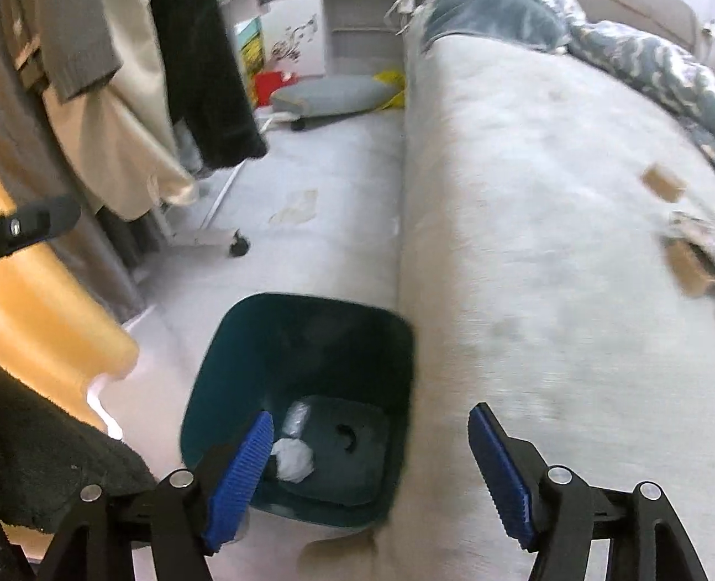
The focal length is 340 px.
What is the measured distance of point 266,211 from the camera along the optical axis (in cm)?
89.4

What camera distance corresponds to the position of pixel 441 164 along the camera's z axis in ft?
1.099

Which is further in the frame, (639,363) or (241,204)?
(241,204)

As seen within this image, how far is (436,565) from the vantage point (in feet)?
0.392

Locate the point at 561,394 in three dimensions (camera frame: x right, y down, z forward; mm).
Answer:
(99, 49, 137)

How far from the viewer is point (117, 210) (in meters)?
0.487

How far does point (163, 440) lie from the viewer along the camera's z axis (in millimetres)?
543

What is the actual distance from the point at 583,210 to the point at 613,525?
0.769ft

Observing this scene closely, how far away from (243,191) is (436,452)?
964 millimetres

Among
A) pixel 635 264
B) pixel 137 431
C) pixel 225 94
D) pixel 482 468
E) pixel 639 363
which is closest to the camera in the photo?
pixel 482 468

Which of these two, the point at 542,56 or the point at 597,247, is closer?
the point at 597,247

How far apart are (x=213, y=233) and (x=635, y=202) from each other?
2.661 ft

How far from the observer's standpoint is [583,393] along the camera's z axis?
134 mm

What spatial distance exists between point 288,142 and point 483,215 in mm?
1065

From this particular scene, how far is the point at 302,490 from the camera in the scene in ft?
1.548

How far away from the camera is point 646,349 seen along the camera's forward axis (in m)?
0.140

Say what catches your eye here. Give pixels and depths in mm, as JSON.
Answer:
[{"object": "green bin", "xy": [238, 367], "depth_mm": 401}]

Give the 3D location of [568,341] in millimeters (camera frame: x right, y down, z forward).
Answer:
(112, 25, 153)
